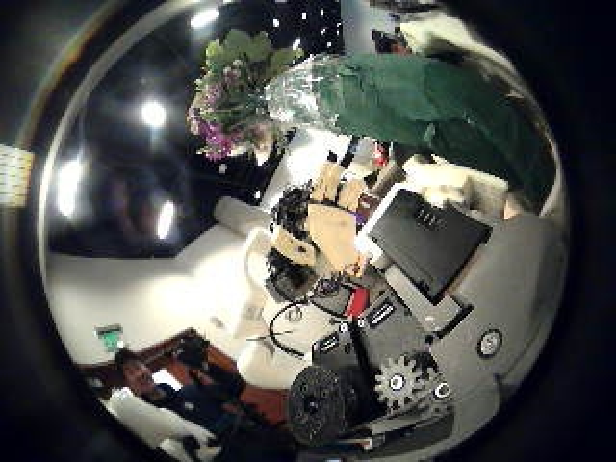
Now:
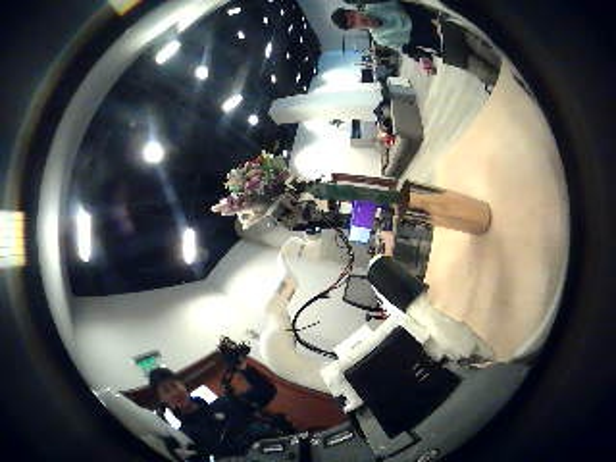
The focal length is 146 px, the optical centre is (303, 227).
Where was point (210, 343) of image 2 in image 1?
[173, 327]
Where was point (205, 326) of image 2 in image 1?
[169, 307]
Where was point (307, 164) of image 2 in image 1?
[298, 163]
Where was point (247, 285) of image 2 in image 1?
[218, 272]
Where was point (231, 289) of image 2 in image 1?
[200, 272]
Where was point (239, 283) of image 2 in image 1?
[210, 268]
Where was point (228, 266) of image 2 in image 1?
[198, 249]
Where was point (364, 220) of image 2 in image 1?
hidden
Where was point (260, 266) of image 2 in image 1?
[234, 254]
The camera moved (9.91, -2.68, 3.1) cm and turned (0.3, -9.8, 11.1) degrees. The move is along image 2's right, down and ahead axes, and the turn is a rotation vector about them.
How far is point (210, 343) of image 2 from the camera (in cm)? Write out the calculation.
Same point in image 1: (173, 327)
Lens distortion: too large to triangulate
Depth: about 132.0 cm
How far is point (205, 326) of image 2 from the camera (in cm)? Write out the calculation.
Same point in image 1: (169, 307)
Lens distortion: too large to triangulate
Depth: about 153.3 cm
